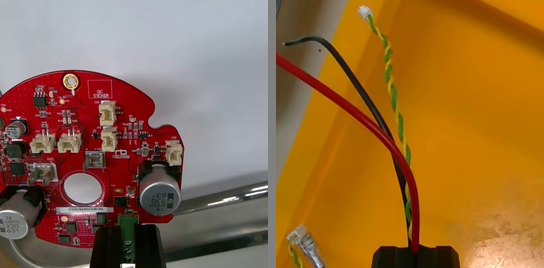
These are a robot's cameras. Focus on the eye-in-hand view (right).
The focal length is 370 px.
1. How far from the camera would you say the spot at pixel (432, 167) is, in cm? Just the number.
28
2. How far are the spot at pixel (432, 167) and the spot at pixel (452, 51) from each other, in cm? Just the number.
9
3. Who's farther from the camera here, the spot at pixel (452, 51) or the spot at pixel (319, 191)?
spot at pixel (319, 191)
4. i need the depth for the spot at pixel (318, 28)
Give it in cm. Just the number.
24
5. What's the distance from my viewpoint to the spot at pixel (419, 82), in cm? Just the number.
25
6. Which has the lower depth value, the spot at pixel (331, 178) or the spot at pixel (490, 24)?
spot at pixel (490, 24)
